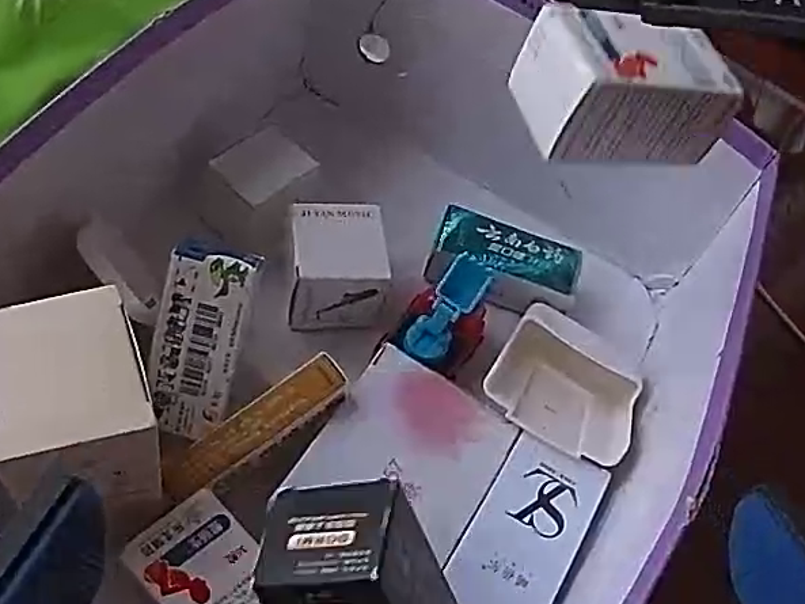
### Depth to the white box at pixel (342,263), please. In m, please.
Approximately 0.351 metres.

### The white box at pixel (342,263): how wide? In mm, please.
Approximately 41 millimetres.

